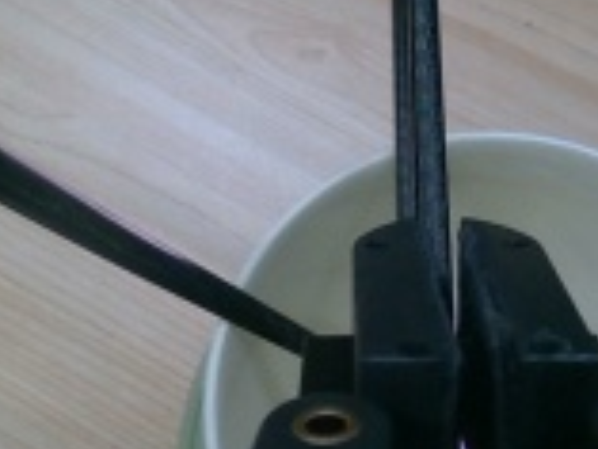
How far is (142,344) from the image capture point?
0.247 m

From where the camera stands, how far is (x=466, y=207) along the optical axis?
0.200 m

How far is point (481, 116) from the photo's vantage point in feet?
0.894

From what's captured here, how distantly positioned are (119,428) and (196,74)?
121mm

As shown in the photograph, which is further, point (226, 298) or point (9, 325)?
point (9, 325)

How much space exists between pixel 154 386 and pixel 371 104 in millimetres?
115

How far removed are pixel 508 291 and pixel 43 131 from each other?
0.227m

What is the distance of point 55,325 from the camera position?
0.252 m

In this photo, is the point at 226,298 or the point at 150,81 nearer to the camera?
the point at 226,298

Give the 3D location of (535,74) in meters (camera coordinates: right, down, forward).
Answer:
(0.081, -0.052, 0.278)

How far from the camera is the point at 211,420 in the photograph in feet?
0.535

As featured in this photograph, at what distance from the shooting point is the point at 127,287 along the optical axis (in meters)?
0.255

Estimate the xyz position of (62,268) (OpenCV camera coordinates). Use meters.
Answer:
(-0.071, 0.013, 0.259)

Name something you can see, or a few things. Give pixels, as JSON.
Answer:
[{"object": "chopsticks", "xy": [420, 1]}]

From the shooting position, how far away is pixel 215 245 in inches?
10.18

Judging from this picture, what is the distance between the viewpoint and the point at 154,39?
11.64 inches

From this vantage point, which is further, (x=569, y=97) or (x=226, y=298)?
(x=569, y=97)

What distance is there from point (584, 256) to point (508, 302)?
0.127m
